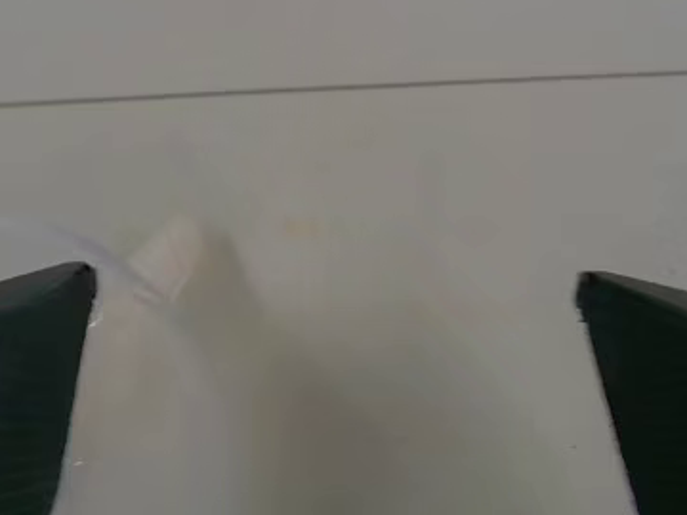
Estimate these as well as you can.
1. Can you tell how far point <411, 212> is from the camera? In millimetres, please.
194 millimetres
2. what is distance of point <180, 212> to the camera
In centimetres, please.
19.1 centimetres
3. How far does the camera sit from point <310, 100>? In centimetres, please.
23.3 centimetres
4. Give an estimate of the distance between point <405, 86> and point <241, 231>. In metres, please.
0.084 metres
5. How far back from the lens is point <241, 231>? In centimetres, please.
18.7 centimetres
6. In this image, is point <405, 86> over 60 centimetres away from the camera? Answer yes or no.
no
